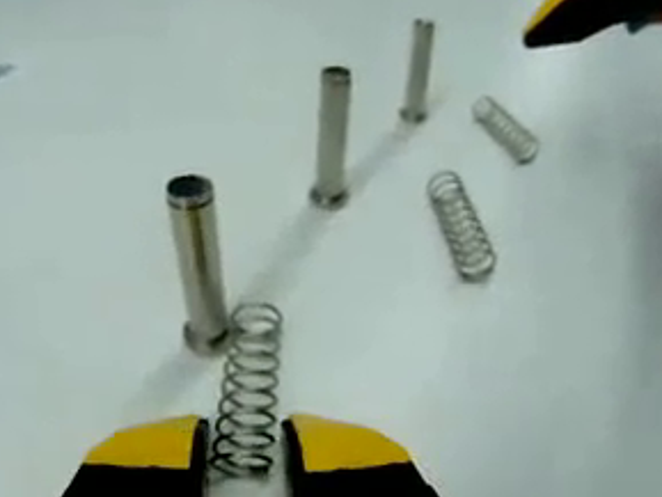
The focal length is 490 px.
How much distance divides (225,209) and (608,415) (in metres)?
0.166

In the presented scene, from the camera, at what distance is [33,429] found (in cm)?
11.5

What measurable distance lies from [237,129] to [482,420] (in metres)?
0.190

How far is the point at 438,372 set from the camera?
14.6 centimetres

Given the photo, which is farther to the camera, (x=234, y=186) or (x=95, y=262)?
(x=234, y=186)

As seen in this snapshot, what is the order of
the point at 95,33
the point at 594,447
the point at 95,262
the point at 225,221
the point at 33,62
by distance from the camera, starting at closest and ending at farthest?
the point at 594,447 → the point at 95,262 → the point at 225,221 → the point at 33,62 → the point at 95,33

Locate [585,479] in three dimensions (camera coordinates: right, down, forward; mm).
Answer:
(77, 68, 117)

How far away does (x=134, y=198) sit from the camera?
0.200m

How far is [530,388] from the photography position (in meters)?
0.142

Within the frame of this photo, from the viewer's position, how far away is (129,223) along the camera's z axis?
0.187m

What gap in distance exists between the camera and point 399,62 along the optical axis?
0.343m

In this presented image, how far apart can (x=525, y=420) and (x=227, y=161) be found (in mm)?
172

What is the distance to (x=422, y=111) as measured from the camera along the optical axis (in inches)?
10.58

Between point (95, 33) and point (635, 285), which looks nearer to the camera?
point (635, 285)

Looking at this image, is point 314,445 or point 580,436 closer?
point 314,445

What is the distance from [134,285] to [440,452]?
0.381 feet

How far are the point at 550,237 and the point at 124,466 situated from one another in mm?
185

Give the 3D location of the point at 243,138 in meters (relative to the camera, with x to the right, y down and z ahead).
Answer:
(-0.045, -0.057, 0.244)

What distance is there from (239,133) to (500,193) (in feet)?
0.448

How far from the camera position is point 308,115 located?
0.267 metres

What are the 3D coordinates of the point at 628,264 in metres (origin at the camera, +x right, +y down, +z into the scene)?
(0.133, 0.011, 0.187)

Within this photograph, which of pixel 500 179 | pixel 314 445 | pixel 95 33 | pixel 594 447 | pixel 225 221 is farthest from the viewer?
pixel 95 33

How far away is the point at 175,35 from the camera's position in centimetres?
38.0
